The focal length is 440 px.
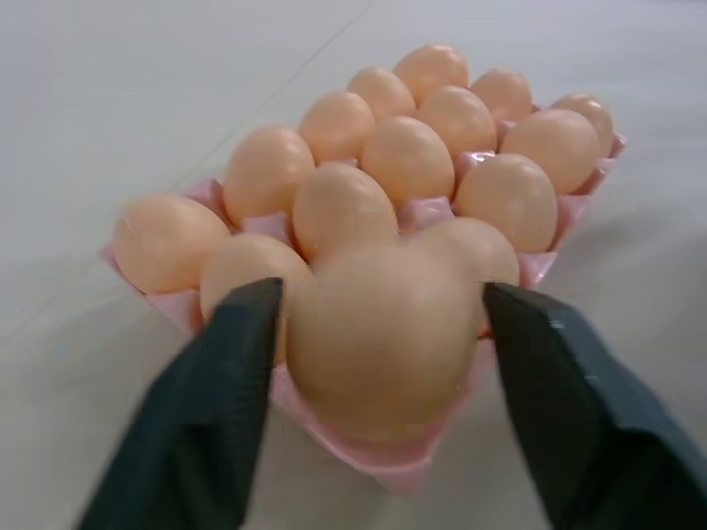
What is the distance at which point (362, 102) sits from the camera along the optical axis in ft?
0.610

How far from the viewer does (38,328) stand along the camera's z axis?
0.175 m

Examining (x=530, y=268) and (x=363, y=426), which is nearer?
(x=363, y=426)

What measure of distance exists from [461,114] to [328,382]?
140 millimetres

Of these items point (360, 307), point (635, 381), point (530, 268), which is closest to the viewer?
point (635, 381)

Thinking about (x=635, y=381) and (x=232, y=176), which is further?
(x=232, y=176)

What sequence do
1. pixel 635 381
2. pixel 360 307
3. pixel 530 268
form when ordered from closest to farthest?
pixel 635 381, pixel 360 307, pixel 530 268

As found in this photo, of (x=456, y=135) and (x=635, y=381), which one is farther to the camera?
(x=456, y=135)

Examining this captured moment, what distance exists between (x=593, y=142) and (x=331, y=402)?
161mm

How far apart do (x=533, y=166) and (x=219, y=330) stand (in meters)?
0.133

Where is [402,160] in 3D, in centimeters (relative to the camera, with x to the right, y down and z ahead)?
(1.8, -3.9, 15.9)

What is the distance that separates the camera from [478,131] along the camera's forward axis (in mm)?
182

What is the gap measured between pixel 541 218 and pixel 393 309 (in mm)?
94

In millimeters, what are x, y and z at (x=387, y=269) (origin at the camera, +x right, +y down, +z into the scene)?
(7, 1, 92)

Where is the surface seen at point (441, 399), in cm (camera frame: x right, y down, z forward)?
(1.9, 2.8, 9.0)

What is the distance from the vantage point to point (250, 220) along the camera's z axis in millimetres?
156

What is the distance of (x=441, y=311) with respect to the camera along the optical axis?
9.0 centimetres

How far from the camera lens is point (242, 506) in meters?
0.073

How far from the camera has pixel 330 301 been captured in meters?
0.090

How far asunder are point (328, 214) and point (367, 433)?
6.7 centimetres

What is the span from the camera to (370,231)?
12.9 cm

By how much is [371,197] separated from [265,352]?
0.244 feet

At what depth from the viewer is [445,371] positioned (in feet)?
0.286
